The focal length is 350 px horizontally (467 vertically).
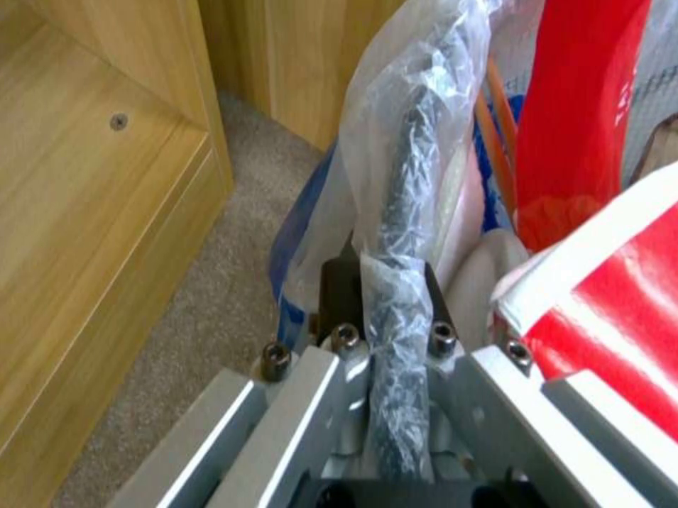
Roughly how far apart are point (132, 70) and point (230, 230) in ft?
0.48

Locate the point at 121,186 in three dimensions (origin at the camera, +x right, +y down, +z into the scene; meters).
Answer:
(-0.179, -0.041, 0.283)

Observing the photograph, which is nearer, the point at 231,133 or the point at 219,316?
the point at 219,316

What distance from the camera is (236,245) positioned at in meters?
0.38

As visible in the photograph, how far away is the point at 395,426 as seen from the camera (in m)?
0.09

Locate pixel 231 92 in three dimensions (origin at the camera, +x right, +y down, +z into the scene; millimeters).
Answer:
(-136, -154, 440)

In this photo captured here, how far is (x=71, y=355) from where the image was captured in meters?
0.24

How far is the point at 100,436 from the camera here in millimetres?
306

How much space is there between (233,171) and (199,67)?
0.500 feet

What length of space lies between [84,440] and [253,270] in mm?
186

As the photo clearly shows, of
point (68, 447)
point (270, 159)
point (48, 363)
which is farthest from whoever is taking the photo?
point (270, 159)

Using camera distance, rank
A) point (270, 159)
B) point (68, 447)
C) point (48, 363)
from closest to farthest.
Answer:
point (48, 363) → point (68, 447) → point (270, 159)

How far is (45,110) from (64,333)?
157mm

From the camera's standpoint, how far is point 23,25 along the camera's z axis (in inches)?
12.67

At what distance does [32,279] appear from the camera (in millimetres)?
249

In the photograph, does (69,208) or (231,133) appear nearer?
(69,208)

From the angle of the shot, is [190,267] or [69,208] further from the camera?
[190,267]

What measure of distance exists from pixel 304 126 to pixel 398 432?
0.36 m

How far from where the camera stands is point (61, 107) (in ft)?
0.98

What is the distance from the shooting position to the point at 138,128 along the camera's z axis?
0.30m

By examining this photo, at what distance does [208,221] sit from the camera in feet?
1.21

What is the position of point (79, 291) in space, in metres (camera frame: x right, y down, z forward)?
(-0.191, 0.021, 0.252)

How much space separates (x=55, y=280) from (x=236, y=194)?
186 millimetres
